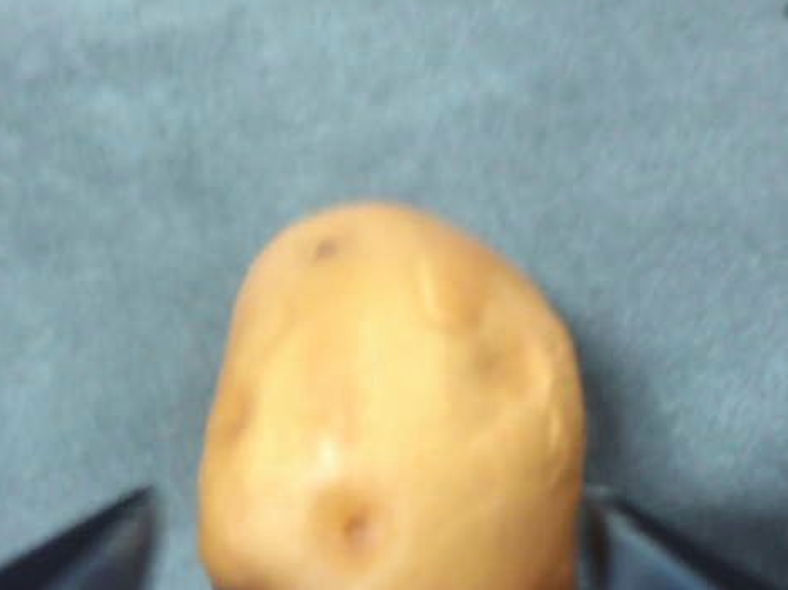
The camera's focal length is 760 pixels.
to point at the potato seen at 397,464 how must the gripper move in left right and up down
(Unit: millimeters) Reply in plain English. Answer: 2 mm right and 25 mm up in the tool frame.
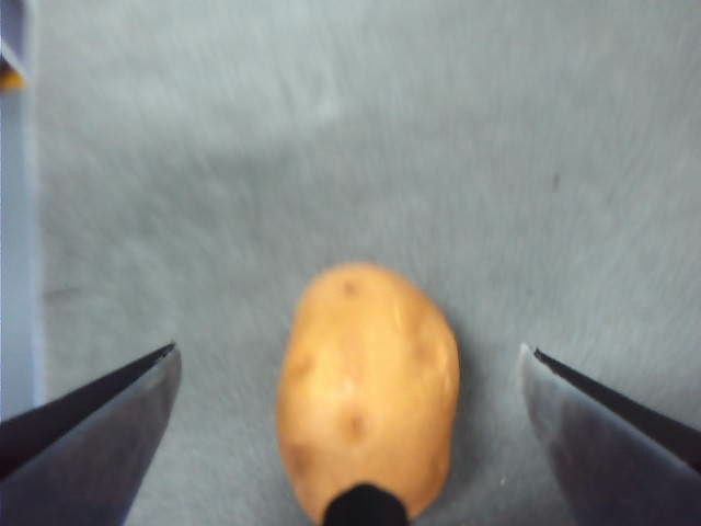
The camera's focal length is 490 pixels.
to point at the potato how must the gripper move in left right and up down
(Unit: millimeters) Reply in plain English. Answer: 3 mm right and 18 mm down in the tool frame.
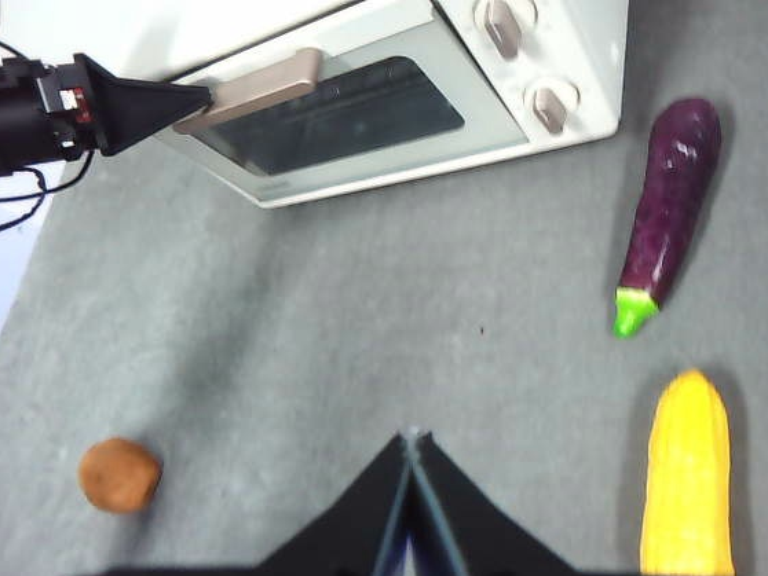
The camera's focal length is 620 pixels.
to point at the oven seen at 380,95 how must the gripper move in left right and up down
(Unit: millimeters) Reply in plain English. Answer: 25 mm left and 67 mm up in the tool frame.
